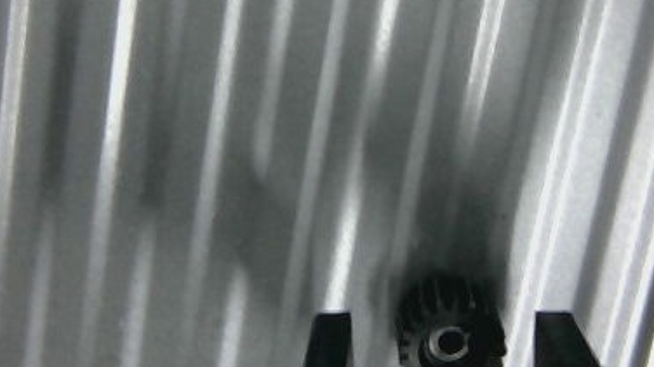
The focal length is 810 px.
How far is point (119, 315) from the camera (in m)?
0.17
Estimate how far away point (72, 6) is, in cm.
15.4
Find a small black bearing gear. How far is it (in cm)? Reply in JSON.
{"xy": [446, 324], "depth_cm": 15.5}
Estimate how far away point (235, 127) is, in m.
0.16
